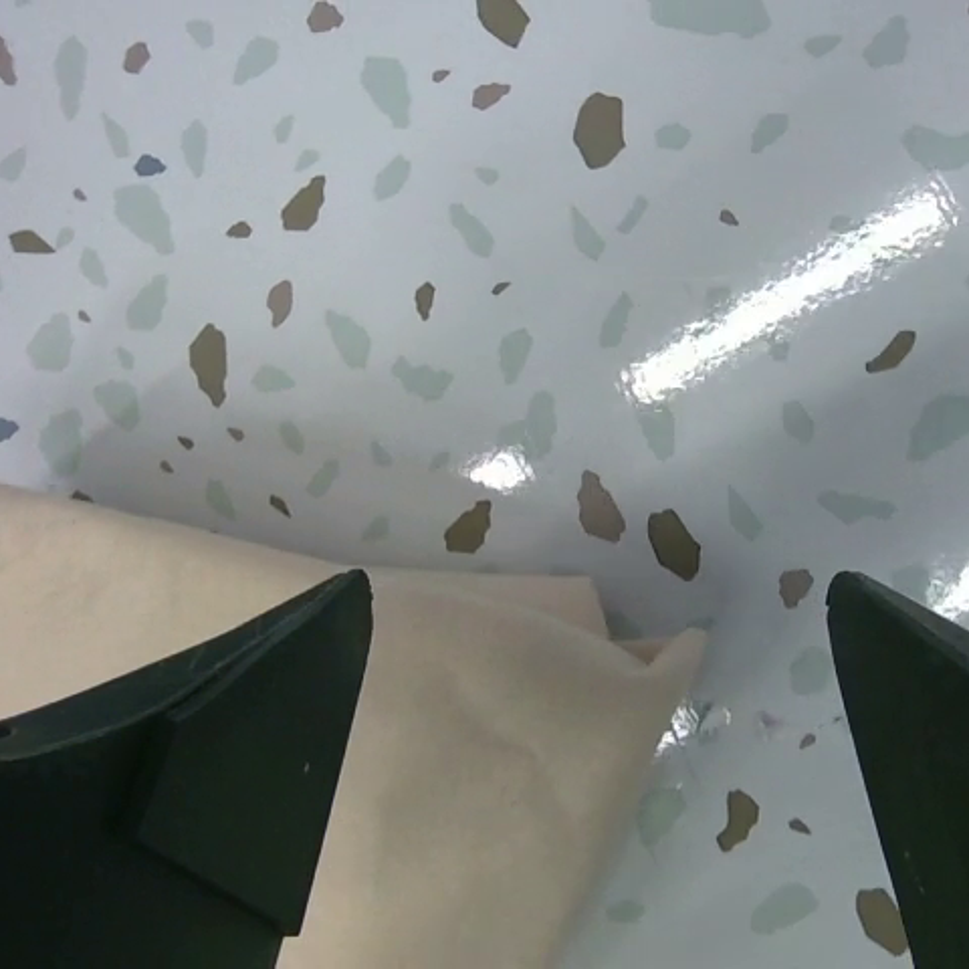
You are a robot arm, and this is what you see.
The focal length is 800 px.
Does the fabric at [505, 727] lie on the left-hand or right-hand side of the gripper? Going by the photo, left.
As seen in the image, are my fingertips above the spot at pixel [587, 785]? Yes.
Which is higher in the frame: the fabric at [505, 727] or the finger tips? In the frame, the finger tips appear higher than the fabric at [505, 727].
